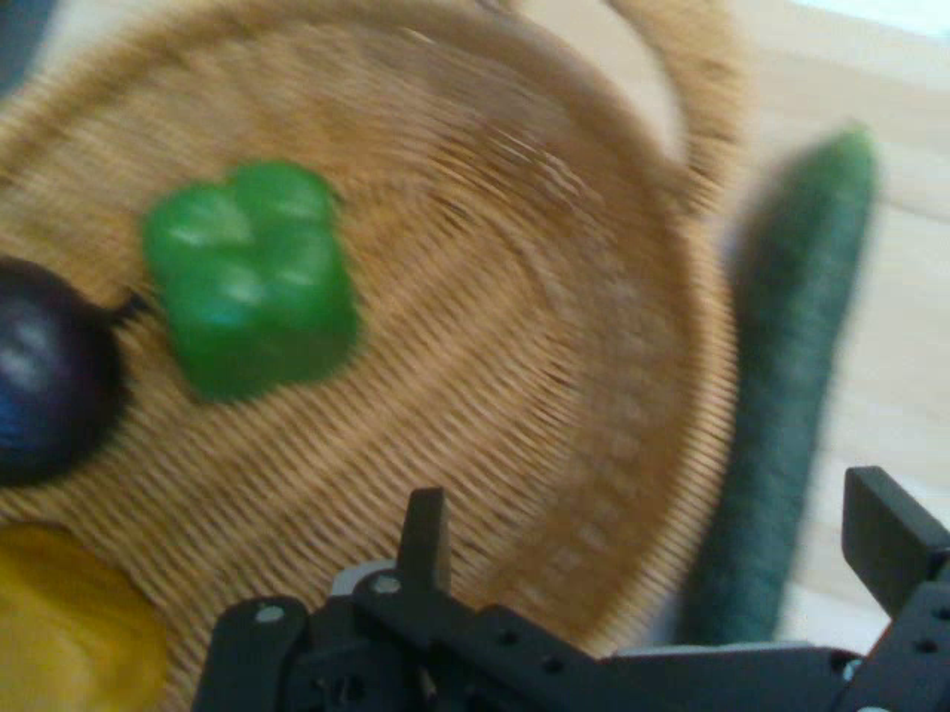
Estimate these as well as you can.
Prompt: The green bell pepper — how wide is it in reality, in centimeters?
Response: 5.8

